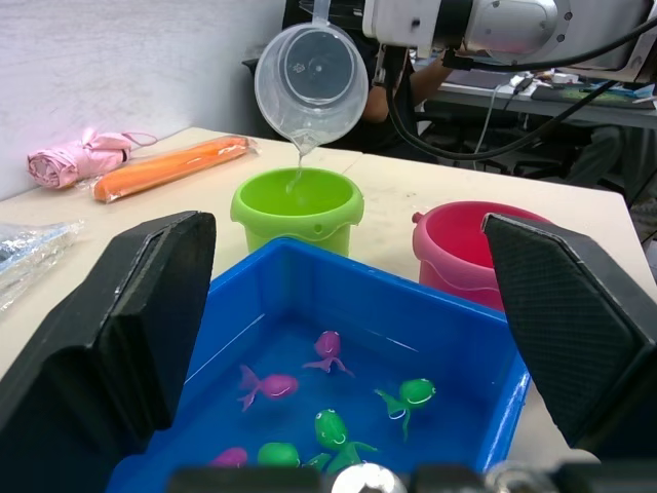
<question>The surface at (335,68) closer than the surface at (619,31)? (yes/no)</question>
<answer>No</answer>
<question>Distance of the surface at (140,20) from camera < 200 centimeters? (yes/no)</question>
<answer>Yes</answer>
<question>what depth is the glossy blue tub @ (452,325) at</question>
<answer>24.5 centimeters, roughly.</answer>
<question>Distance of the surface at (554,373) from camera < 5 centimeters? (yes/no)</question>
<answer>No</answer>
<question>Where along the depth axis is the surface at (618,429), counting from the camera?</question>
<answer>The surface at (618,429) sits about 6.1 centimeters away.</answer>
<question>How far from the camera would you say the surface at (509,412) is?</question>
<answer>Depth: 18.5 centimeters.</answer>
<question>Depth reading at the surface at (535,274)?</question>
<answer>About 7.7 centimeters.</answer>
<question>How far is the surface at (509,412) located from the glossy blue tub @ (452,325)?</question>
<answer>Around 6.7 centimeters, point to point.</answer>
